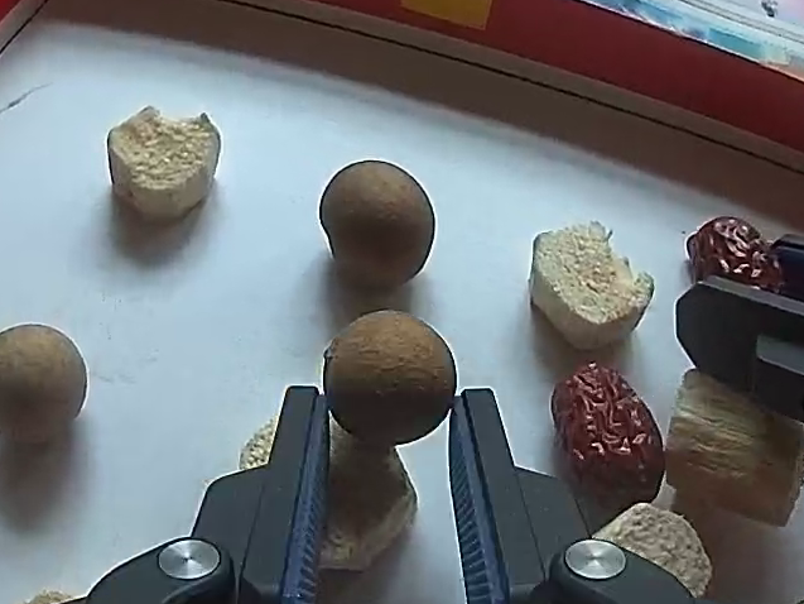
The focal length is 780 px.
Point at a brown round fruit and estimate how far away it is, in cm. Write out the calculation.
Pixel: (390, 372)
Edges: (376, 313), (402, 443)
Span in the image = sqrt((402 - 376)**2 + (443 - 313)**2) = 133 px
Real span ~ 2.1 cm
Distance from the camera = focal length * real span / span in the image = 780 * 2.1 / 133 = 12.3 cm
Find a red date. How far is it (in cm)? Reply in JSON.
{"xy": [607, 428], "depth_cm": 13.9}
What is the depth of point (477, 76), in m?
0.212
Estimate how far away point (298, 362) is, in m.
0.157
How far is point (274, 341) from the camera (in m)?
0.160
